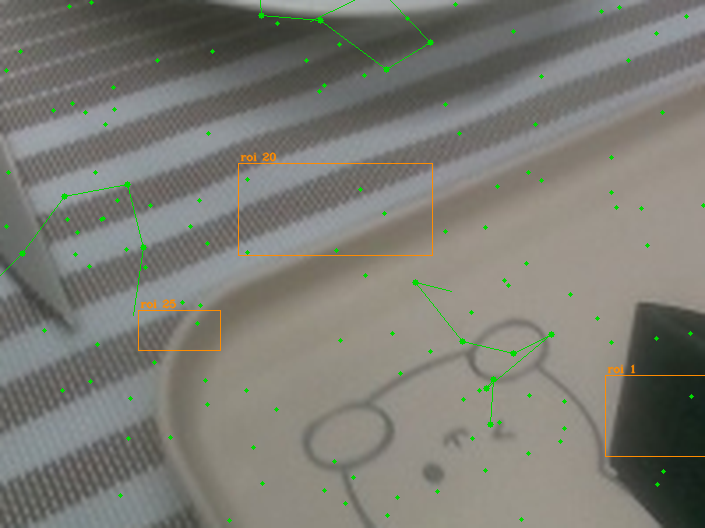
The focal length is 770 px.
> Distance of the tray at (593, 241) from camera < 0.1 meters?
no
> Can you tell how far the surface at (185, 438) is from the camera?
0.161 meters
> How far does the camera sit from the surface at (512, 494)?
0.173 meters
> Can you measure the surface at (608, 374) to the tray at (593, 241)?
0.041 meters
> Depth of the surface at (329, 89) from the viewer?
0.242 meters
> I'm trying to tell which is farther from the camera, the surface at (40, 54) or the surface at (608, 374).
the surface at (40, 54)
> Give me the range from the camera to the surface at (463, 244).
0.211 meters
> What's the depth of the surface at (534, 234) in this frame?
0.218 meters
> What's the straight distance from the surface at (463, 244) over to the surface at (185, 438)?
0.092 meters
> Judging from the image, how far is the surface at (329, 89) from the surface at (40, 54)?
0.093 meters
